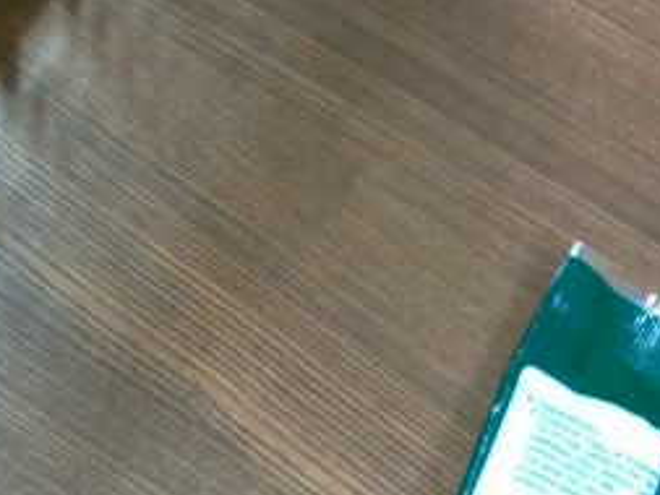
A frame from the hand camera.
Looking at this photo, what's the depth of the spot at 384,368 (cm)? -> around 28.3 cm
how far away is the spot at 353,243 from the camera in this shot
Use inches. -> around 11.5 in
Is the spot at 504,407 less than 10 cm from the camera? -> no
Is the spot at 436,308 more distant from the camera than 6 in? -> yes
